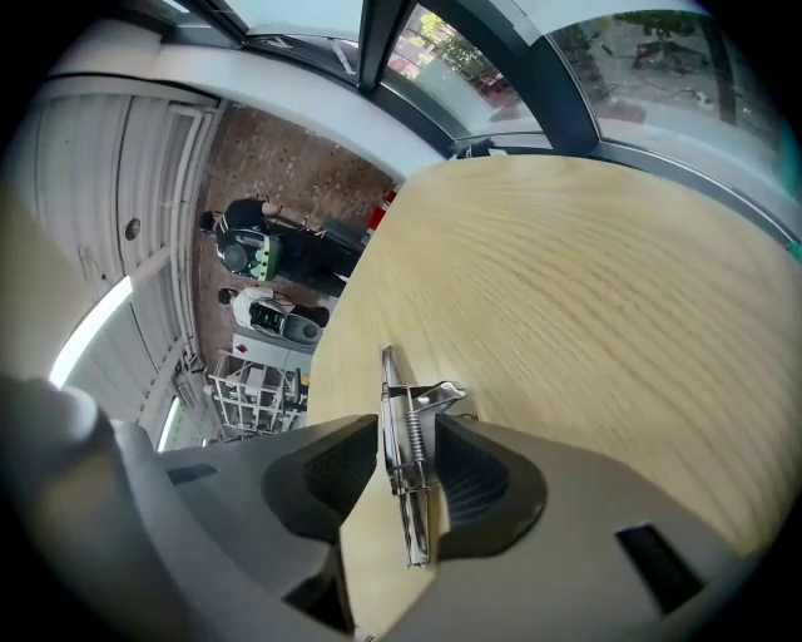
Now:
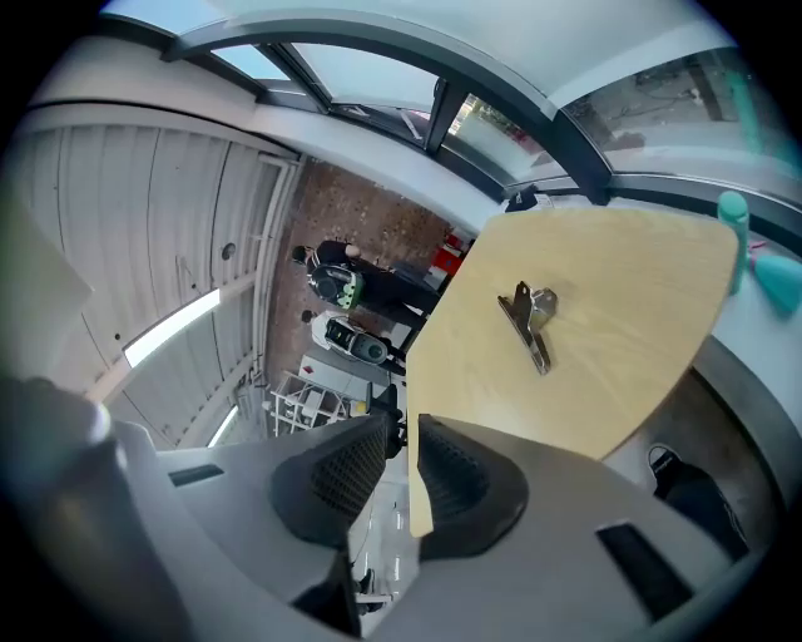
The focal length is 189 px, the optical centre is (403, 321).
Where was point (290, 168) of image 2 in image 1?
[204, 117]
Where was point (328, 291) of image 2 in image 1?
[238, 261]
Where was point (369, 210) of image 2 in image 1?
[296, 160]
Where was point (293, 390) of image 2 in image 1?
[233, 370]
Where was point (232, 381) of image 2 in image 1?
[168, 371]
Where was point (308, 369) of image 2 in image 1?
[242, 348]
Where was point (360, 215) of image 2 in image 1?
[286, 166]
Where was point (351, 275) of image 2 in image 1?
[264, 239]
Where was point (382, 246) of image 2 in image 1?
[313, 202]
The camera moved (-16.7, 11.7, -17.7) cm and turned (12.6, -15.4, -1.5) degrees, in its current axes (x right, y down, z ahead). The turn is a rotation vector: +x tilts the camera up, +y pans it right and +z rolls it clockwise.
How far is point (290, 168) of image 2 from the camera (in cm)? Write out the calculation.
In image 1: (204, 117)
Lens distortion: too large to triangulate
Depth: about 177.3 cm
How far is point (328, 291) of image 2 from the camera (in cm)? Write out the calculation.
In image 1: (238, 261)
Lens distortion: too large to triangulate
Depth: about 152.5 cm
